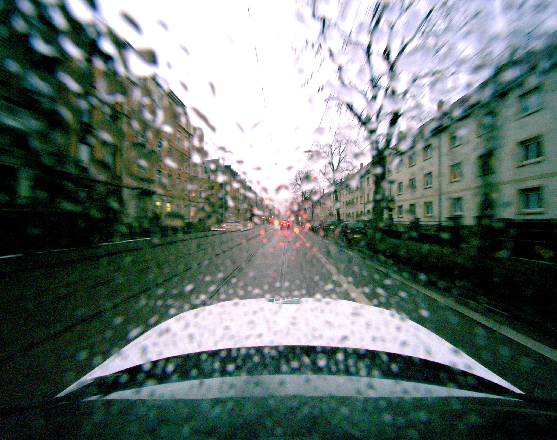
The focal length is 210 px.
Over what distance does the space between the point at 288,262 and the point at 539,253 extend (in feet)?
28.5

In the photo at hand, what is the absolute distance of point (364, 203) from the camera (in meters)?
39.9

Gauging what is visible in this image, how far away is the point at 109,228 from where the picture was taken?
14.9 m

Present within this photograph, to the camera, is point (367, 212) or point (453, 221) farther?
point (367, 212)

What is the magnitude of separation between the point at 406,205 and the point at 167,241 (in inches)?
1037

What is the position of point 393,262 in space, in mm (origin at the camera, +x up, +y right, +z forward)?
(-1559, 3982, 7485)

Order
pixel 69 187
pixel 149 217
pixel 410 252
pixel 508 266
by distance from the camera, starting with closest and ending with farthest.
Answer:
pixel 508 266
pixel 410 252
pixel 69 187
pixel 149 217

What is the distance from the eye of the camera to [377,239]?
10.7m

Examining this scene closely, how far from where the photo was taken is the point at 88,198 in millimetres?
18291

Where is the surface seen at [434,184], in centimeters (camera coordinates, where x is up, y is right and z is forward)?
(341, 1533, 2096)

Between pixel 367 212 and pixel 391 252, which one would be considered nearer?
pixel 391 252

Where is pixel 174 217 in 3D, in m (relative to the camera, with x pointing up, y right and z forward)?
(0.14, -11.67, 22.48)

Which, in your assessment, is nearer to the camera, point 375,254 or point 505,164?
point 375,254

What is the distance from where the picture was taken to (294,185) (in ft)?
164

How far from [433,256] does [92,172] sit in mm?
24990

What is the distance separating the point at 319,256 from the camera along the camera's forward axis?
29.6ft

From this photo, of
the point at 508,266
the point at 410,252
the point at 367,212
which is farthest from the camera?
the point at 367,212

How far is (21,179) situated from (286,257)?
16.0 meters

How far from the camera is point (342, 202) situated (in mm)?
56885

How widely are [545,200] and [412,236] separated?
6.87 meters

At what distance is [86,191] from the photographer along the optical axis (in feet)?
60.2

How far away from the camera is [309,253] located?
1000cm

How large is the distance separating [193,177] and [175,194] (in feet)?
22.7
